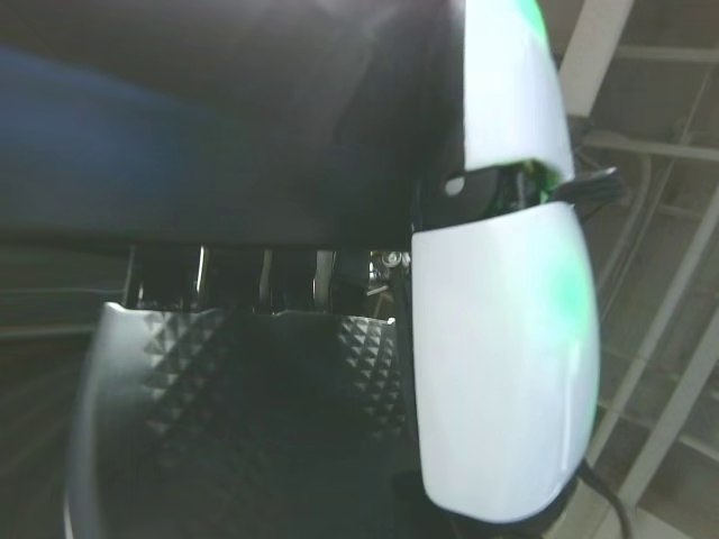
1. From the camera, how far is the point at (644, 298)?
2.2 m
2. Okay, the point at (30, 471) versus the point at (651, 414): which one's closer to the camera?
The point at (30, 471)
3. Could you figure out which of the point at (625, 321) and the point at (73, 349) is farther away?
The point at (625, 321)
4. What is the distance between the camera and the point at (651, 253)?
2.1 m
5. How far is the point at (627, 208) from where the picture was taken?
2.1 m
